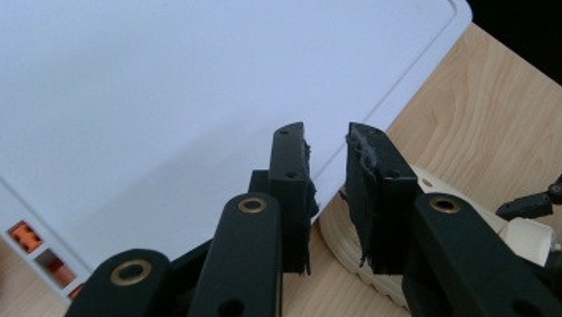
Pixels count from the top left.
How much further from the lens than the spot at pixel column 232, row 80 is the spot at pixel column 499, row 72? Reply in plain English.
The spot at pixel column 499, row 72 is more remote from the camera than the spot at pixel column 232, row 80 by 30.3 centimeters.
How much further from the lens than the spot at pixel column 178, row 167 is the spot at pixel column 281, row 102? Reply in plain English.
The spot at pixel column 281, row 102 is more remote from the camera than the spot at pixel column 178, row 167 by 2.1 centimeters.
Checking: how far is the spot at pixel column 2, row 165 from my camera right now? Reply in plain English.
The camera is separated from the spot at pixel column 2, row 165 by 11.2 centimeters.
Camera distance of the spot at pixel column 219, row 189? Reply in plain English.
The depth at the spot at pixel column 219, row 189 is 12.4 centimeters.
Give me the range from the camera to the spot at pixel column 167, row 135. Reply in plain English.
The spot at pixel column 167, row 135 sits 12.9 centimeters from the camera.
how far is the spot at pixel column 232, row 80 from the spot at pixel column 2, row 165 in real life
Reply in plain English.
The distance separating the spot at pixel column 2, row 165 and the spot at pixel column 232, row 80 is roughly 8.4 centimeters.
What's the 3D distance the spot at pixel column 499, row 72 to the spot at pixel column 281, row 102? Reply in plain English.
Measured in 3D, the distance from the spot at pixel column 499, row 72 to the spot at pixel column 281, row 102 is 43.2 centimeters.
